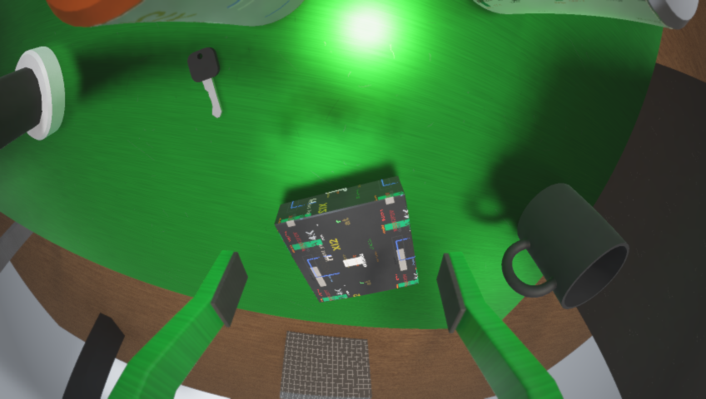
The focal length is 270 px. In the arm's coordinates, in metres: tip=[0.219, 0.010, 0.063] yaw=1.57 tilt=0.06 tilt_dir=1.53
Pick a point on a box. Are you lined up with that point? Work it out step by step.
Box: at (351, 239)
Going straight down, the gripper lands at: (339, 170)
Error right in the picture: about 0.007 m
Error up in the picture: about -0.041 m
Picture right, in the arm's axes = (cos(yaw), sin(yaw)) = (cos(1.57), sin(1.57)) = (0.001, 1.000)
Picture up, in the arm's axes = (-sin(yaw), cos(yaw)) = (-1.000, 0.001)
Move = error right * picture right + error up * picture up = 0.007 * (0.001, 1.000) + (-0.041) * (-1.000, 0.001) = (0.041, 0.007) m
Target = tip + move = (0.219, 0.010) + (0.041, 0.007) = (0.260, 0.017) m
Distance to move = sqrt(0.041^2 + 0.007^2) = 0.042 m
Lined up (within 0.02 m)? 0.042 >= 0.02, so no
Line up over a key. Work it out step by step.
Key: at (206, 74)
Going straight down, the gripper lands at: (339, 170)
Error right in the picture: about -0.079 m
Error up in the picture: about 0.076 m
Picture right, in the arm's axes = (cos(yaw), sin(yaw)) = (cos(1.57), sin(1.57)) = (0.001, 1.000)
Picture up, in the arm's axes = (-sin(yaw), cos(yaw)) = (-1.000, 0.001)
Move = error right * picture right + error up * picture up = -0.079 * (0.001, 1.000) + 0.076 * (-1.000, 0.001) = (-0.076, -0.079) m
Target = tip + move = (0.219, 0.010) + (-0.076, -0.079) = (0.143, -0.069) m
Distance to move = sqrt((-0.076)^2 + (-0.079)^2) = 0.110 m
Lined up already (within 0.02 m)? 0.110 >= 0.02, so no
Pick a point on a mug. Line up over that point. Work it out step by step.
Mug: at (565, 248)
Going straight down, the gripper lands at: (339, 170)
Error right in the picture: about 0.169 m
Error up in the picture: about -0.036 m
Picture right, in the arm's axes = (cos(yaw), sin(yaw)) = (cos(1.57), sin(1.57)) = (0.001, 1.000)
Picture up, in the arm's axes = (-sin(yaw), cos(yaw)) = (-1.000, 0.001)
Move = error right * picture right + error up * picture up = 0.169 * (0.001, 1.000) + (-0.036) * (-1.000, 0.001) = (0.036, 0.169) m
Target = tip + move = (0.219, 0.010) + (0.036, 0.169) = (0.255, 0.179) m
Distance to move = sqrt(0.036^2 + 0.169^2) = 0.173 m
Lined up already (within 0.02 m)? 0.173 >= 0.02, so no
